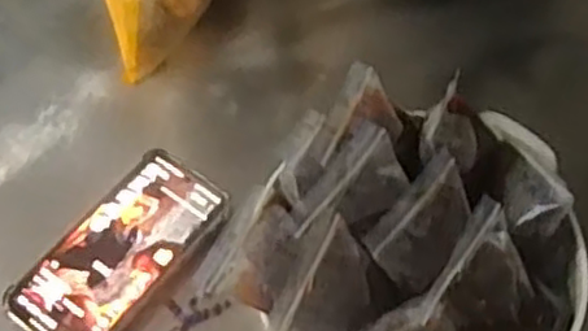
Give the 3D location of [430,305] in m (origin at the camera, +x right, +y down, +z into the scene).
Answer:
(0.081, 0.083, 0.501)

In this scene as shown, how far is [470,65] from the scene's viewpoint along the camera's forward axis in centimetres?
68.8

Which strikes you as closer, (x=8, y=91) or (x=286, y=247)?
(x=286, y=247)

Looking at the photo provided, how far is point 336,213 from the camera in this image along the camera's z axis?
1.759ft

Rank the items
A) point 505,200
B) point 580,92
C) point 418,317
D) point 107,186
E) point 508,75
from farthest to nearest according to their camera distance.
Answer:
point 580,92
point 508,75
point 107,186
point 505,200
point 418,317

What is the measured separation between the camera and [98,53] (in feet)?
2.296

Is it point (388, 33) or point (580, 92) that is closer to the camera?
point (388, 33)

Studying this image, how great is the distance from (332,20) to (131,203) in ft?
0.862

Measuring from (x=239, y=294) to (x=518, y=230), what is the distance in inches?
7.35

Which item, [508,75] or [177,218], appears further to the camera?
[508,75]

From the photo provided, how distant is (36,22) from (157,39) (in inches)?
4.95

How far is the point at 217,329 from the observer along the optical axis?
1.918 feet

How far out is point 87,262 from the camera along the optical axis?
22.92 inches

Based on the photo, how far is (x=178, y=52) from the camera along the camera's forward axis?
689mm

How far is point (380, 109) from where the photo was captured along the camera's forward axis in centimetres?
58.6

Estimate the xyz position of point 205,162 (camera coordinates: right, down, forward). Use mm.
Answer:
(-66, -2, 633)

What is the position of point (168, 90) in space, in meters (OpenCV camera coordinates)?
(-0.100, -0.060, 0.674)

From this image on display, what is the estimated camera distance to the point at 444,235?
1.785 ft

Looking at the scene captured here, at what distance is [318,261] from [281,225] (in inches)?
1.91

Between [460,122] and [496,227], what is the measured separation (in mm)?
92

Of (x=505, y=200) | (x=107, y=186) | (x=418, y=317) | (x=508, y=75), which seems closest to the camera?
(x=418, y=317)

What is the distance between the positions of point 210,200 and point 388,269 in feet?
0.493

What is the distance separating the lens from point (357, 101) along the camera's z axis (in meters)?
0.584
